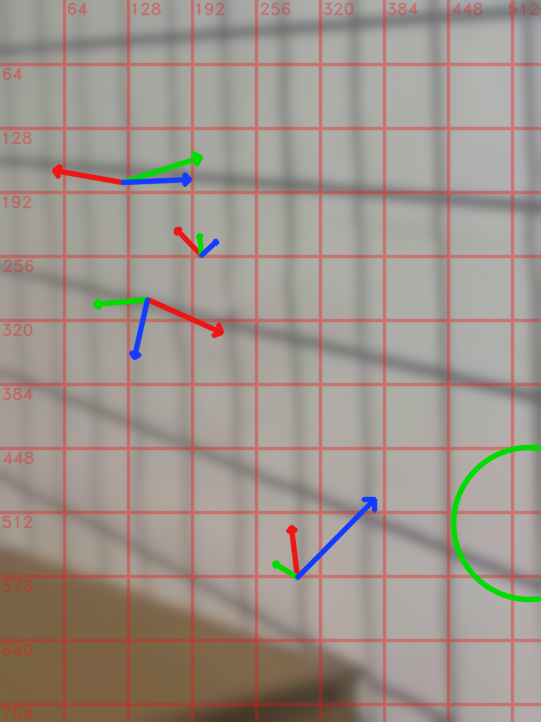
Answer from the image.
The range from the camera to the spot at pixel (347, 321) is 0.469 meters.
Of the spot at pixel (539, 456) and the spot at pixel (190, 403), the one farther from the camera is the spot at pixel (190, 403).
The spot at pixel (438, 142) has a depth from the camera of 0.418 meters.
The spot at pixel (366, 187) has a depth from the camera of 0.451 meters.
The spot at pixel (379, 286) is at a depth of 0.451 meters.
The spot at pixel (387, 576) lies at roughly 0.468 meters from the camera.
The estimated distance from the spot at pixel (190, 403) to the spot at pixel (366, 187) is 0.142 meters.
